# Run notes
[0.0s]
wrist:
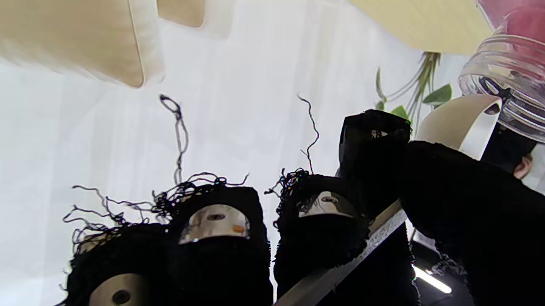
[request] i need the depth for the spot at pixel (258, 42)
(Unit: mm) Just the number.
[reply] 559
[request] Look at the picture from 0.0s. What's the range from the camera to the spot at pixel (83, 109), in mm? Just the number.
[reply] 413
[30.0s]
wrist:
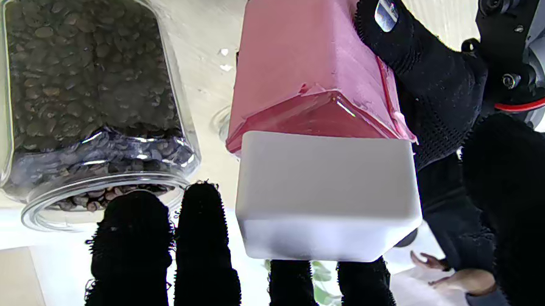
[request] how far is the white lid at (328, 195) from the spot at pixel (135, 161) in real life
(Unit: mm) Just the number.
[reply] 146
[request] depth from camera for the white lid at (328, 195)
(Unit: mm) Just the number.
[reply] 87
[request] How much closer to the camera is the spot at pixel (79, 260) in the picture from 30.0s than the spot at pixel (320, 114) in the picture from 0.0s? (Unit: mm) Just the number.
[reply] 165
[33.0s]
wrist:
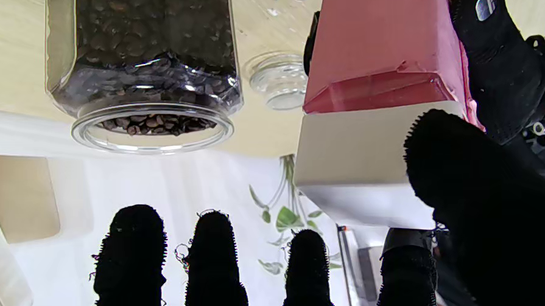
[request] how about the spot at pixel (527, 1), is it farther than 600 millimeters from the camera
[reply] no
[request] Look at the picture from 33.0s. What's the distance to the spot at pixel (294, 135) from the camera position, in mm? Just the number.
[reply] 803
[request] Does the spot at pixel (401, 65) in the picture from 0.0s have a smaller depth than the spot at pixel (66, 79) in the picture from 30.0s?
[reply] no
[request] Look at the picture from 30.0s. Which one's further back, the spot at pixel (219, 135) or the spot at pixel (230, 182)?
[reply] spot at pixel (230, 182)
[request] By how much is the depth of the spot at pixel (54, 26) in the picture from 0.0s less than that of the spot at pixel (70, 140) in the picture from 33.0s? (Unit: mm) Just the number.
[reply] 162
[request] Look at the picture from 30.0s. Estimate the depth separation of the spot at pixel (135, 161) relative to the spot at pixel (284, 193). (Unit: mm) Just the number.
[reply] 113
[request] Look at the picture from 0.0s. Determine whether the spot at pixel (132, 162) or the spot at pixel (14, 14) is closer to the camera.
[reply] spot at pixel (14, 14)
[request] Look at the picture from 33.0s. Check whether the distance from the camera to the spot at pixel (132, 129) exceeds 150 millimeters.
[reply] yes
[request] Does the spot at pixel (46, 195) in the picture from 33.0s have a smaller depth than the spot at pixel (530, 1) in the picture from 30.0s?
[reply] no
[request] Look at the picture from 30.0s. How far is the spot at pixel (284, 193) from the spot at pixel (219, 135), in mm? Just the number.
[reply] 402
